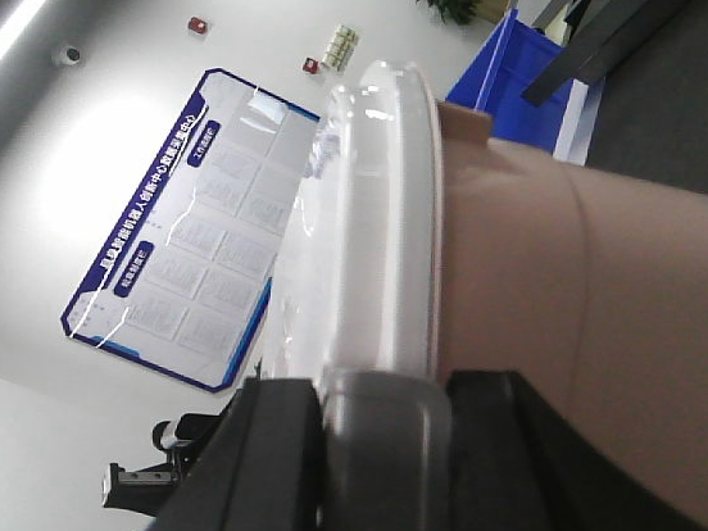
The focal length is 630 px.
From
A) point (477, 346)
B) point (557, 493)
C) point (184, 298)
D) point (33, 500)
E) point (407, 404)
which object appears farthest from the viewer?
point (184, 298)

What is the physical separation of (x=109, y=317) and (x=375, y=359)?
2951 millimetres

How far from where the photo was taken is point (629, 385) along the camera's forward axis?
138mm

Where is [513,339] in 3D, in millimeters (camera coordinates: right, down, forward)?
(32, 15, 128)

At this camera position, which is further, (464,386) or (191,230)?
(191,230)

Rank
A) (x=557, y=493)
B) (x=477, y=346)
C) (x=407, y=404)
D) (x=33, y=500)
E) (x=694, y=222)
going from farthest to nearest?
(x=33, y=500)
(x=694, y=222)
(x=477, y=346)
(x=407, y=404)
(x=557, y=493)

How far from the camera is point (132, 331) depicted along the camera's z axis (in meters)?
2.856

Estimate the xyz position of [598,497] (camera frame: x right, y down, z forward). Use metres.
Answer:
(0.029, 0.028, 0.077)

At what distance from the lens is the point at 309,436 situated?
92mm

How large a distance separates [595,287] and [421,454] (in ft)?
0.207

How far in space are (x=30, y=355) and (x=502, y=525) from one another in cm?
307.1

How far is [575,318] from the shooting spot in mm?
135

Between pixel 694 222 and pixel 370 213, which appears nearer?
pixel 370 213

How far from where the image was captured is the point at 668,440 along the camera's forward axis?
0.462ft

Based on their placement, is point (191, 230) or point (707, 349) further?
point (191, 230)

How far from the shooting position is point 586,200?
146mm

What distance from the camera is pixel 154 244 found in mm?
2919

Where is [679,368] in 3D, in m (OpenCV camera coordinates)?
(0.073, 0.023, 0.141)

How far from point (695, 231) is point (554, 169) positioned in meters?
0.038

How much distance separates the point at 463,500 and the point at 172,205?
118.36 inches

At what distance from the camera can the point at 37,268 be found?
2850mm

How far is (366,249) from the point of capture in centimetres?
11.4

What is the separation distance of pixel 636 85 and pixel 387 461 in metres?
0.806
